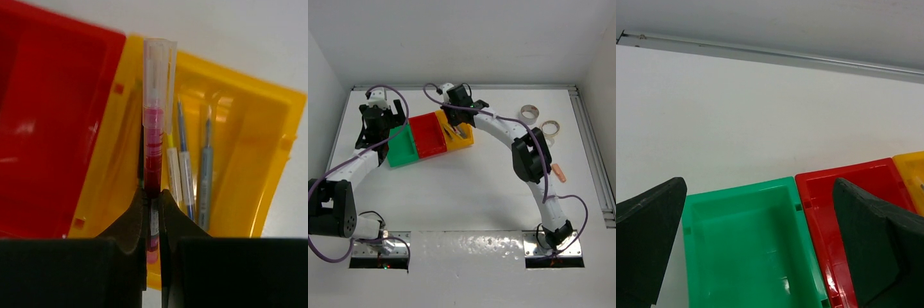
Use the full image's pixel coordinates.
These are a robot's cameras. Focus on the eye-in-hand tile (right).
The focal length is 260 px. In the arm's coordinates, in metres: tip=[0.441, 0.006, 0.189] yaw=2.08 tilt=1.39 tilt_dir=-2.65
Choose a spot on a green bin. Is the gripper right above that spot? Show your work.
Green bin: pixel (746, 256)
Spot straight below the gripper: (751, 241)
Error right in the picture ≈ -0.006 m
Error up in the picture ≈ -0.016 m
Picture right, in the arm's axes = (cos(yaw), sin(yaw)) = (cos(2.08), sin(2.08)) = (-0.487, 0.873)
Picture up, in the arm's axes = (-sin(yaw), cos(yaw)) = (-0.873, -0.487)
Move = error right × picture right + error up × picture up = -0.006 × (-0.487, 0.873) + (-0.016) × (-0.873, -0.487) = (0.017, 0.003) m
Goal = tip + move = (0.441, 0.006) + (0.017, 0.003) = (0.458, 0.009) m
Length of the move = √(0.017² + 0.003²) = 0.017 m
Lined up (within 0.02 m)? 0.017 < 0.02, so yes
